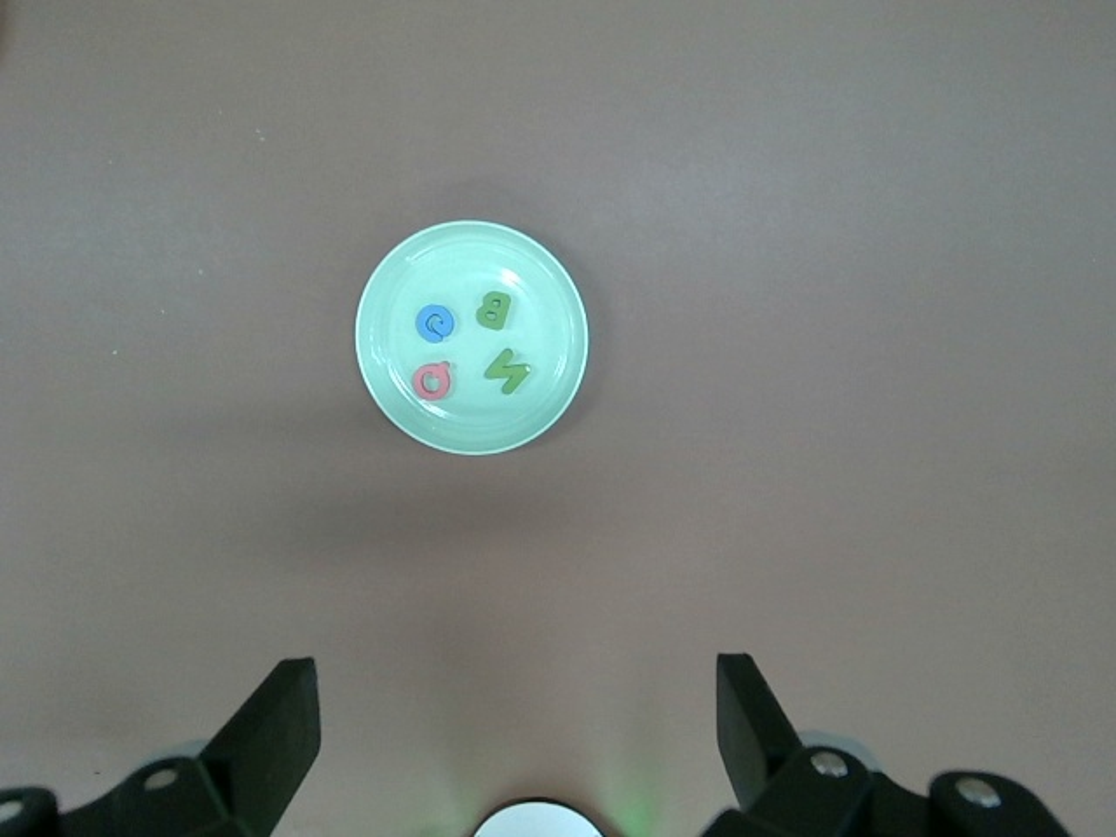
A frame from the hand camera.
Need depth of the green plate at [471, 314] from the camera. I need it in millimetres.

587 mm

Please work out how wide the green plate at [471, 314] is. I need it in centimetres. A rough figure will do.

20 cm

